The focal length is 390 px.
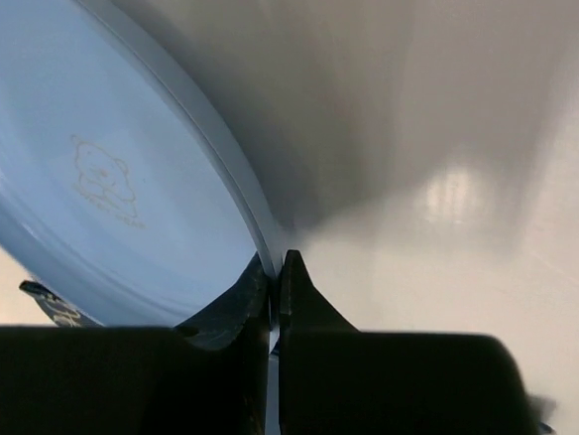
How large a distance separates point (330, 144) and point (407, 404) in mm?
102

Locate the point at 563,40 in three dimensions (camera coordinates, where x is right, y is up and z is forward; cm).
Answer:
(6.1, 3.9, 8.3)

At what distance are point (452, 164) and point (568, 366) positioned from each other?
0.100 meters

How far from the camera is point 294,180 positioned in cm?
14.0

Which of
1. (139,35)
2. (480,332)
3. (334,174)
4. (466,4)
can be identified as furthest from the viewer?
(480,332)

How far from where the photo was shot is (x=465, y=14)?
8.8 cm

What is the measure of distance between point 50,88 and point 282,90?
0.098m

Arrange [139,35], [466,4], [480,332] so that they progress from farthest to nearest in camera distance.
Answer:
[480,332]
[139,35]
[466,4]

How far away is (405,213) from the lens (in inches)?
5.12

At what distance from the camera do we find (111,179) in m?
0.175

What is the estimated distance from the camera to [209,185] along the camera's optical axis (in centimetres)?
14.4

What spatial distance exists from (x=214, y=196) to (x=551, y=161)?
0.108 meters

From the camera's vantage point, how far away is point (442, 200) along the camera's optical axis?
0.121 meters

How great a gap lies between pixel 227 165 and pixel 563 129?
0.089 metres

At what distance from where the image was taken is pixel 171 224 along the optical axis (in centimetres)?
17.5

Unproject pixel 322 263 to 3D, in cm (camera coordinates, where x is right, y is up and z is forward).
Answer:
(1.4, -1.9, 16.3)

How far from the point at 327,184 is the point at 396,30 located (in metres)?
0.055

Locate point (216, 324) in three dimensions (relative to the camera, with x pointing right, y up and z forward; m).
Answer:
(-0.015, -0.022, 0.080)

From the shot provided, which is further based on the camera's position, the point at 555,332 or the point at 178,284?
the point at 178,284

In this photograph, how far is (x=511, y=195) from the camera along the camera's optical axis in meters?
0.111

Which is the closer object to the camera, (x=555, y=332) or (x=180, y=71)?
(x=180, y=71)

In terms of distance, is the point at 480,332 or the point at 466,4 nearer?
the point at 466,4

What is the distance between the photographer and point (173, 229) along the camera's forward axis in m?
0.177
